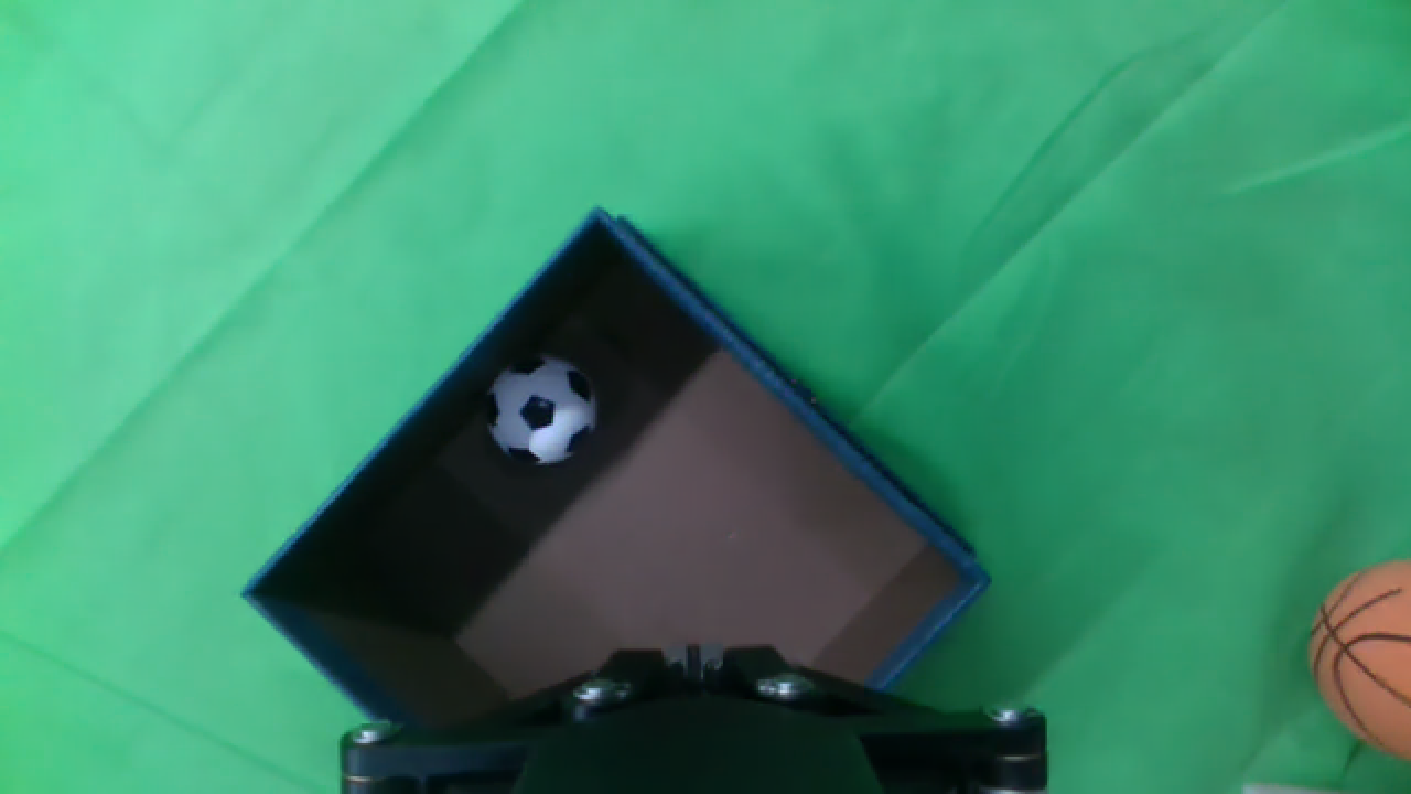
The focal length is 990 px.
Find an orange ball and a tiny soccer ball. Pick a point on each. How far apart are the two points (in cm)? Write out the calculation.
Orange ball: pixel (1374, 647), depth ~ 29.2 cm
Tiny soccer ball: pixel (541, 413), depth ~ 30.3 cm
Gap in the image plane ~ 25.5 cm
Depth gap = 30.3 - 29.2 = 1.1 cm
Total distance = sqrt(gap in the image plane**2 + depth gap**2) = sqrt(25.5**2 + 1.1**2) = 25.5 cm
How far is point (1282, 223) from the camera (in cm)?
33.1
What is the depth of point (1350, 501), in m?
0.332
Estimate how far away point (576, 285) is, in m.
0.312
